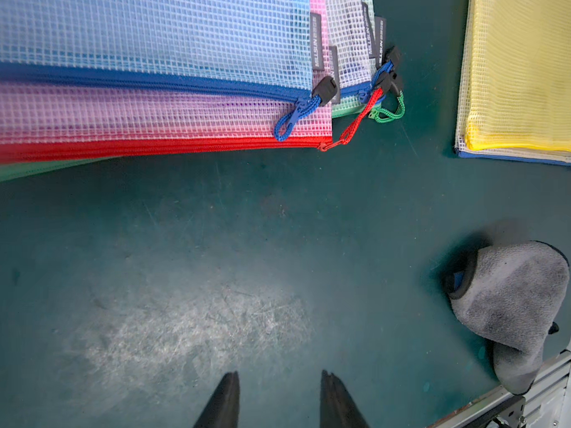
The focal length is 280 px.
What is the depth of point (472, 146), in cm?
26.8
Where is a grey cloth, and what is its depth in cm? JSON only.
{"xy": [510, 294], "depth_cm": 31.1}
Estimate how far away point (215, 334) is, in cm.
19.2
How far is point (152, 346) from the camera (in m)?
0.17
